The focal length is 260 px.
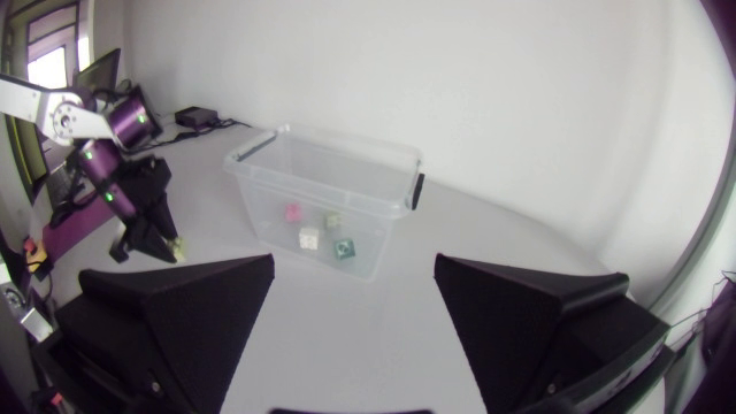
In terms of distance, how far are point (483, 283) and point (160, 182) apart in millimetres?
318

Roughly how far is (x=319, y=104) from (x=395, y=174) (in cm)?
44.4

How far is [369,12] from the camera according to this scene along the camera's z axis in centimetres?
56.7

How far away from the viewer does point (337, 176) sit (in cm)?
51.0

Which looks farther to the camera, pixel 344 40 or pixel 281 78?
pixel 281 78

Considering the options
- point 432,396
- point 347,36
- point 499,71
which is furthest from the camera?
point 347,36

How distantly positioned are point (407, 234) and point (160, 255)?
0.446 metres

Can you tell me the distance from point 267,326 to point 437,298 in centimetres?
27.1

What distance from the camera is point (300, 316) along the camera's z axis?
35.0cm

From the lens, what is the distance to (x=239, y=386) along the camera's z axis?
24.2 cm

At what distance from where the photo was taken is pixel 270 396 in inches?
9.49

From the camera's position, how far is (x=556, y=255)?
0.482 m

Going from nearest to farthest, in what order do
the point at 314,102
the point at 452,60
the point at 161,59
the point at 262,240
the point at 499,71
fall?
1. the point at 262,240
2. the point at 499,71
3. the point at 452,60
4. the point at 314,102
5. the point at 161,59

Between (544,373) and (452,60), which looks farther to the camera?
(452,60)

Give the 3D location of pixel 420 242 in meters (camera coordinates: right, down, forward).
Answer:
(0.126, 0.097, 0.508)

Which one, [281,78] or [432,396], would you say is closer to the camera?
[432,396]

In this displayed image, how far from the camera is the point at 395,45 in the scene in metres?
0.587

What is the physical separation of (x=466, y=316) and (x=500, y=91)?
60.2cm

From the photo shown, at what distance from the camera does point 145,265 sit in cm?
36.8

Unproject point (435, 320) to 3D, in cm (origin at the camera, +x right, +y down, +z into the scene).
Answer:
(12.0, 19.5, 35.9)

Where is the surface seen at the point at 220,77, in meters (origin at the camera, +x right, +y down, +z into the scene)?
(-0.595, -0.504, 0.943)

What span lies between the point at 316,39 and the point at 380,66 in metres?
0.220

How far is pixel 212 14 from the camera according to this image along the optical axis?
2.611 feet
